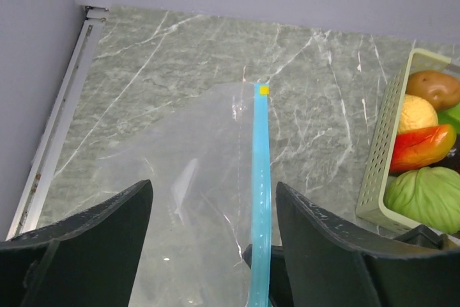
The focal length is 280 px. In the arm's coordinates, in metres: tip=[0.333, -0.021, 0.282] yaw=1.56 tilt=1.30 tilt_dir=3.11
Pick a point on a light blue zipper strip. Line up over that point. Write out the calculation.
Light blue zipper strip: pixel (260, 177)
Spot straight below the gripper: (207, 243)
Error right in the image ~ 0.038 m
Error up in the image ~ 0.027 m
Image right, in the arm's axes = (cos(yaw), sin(yaw)) = (cos(1.56), sin(1.56)) = (0.011, 1.000)
Image up, in the arm's axes = (-sin(yaw), cos(yaw)) = (-1.000, 0.011)
Move = error right * image right + error up * image up = 0.038 * (0.011, 1.000) + 0.027 * (-1.000, 0.011) = (-0.027, 0.038) m
Target = tip + move = (0.333, -0.021) + (-0.027, 0.038) = (0.306, 0.017) m
Distance to move = sqrt((-0.027)**2 + 0.038**2) = 0.047 m
Lined up before moving (within 0.02 m)? 0.047 >= 0.02, so no
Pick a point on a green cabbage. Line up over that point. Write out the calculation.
Green cabbage: pixel (427, 195)
Spot straight below the gripper: (207, 243)
Error right in the image ~ 0.281 m
Error up in the image ~ 0.054 m
Image right, in the arm's axes = (cos(yaw), sin(yaw)) = (cos(1.56), sin(1.56)) = (0.011, 1.000)
Image up, in the arm's axes = (-sin(yaw), cos(yaw)) = (-1.000, 0.011)
Move = error right * image right + error up * image up = 0.281 * (0.011, 1.000) + 0.054 * (-1.000, 0.011) = (-0.051, 0.282) m
Target = tip + move = (0.333, -0.021) + (-0.051, 0.282) = (0.282, 0.261) m
Distance to move = sqrt((-0.051)**2 + 0.282**2) = 0.287 m
Lined up before moving (within 0.02 m)? 0.287 >= 0.02, so no
